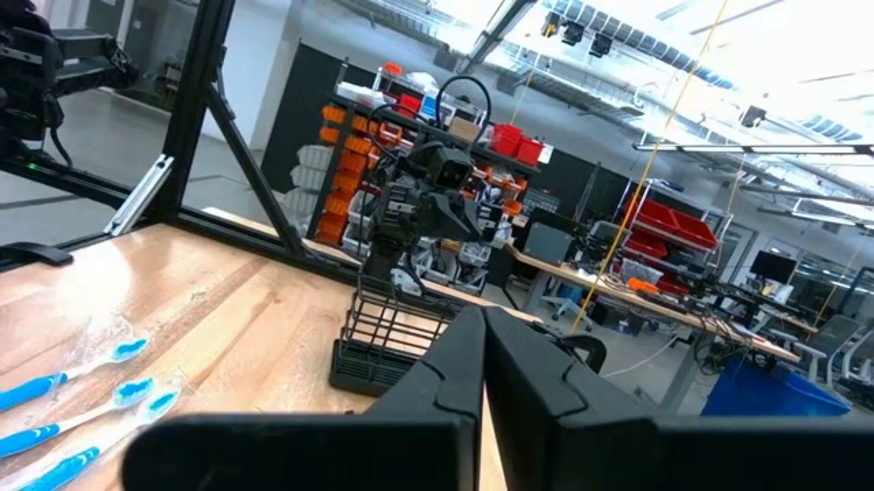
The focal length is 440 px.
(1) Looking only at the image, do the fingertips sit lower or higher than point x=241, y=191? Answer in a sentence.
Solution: The fingertips are lower in the image.
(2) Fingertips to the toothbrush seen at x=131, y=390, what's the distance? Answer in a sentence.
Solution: The gap from the gripper tips to the toothbrush seen at x=131, y=390 is around 0.341 m.
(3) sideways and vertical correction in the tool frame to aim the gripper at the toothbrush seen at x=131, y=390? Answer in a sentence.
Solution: The sideways and vertical offset from the gripper's axis to the toothbrush seen at x=131, y=390 is 0.244 m to the left and 0.163 m down.
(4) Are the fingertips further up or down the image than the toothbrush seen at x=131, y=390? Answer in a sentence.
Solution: The fingertips are further up in the image.
